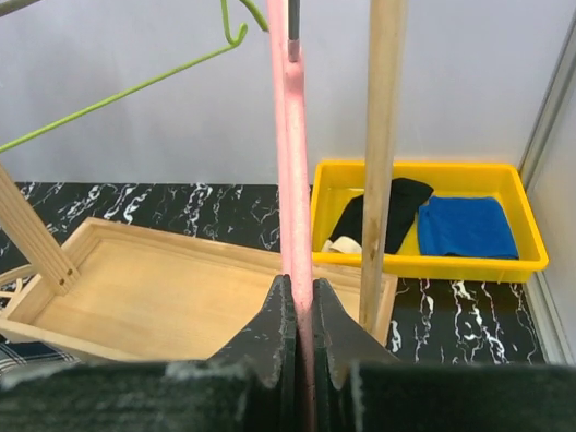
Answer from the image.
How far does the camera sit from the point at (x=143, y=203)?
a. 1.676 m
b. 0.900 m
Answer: b
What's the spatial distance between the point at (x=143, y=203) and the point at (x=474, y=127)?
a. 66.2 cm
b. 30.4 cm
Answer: a
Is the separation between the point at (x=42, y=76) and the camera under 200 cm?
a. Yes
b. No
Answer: a
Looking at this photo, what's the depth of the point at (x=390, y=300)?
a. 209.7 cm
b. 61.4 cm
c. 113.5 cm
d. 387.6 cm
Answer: b
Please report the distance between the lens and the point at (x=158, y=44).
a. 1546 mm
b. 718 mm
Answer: b
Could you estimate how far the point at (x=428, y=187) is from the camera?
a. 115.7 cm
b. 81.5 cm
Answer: b
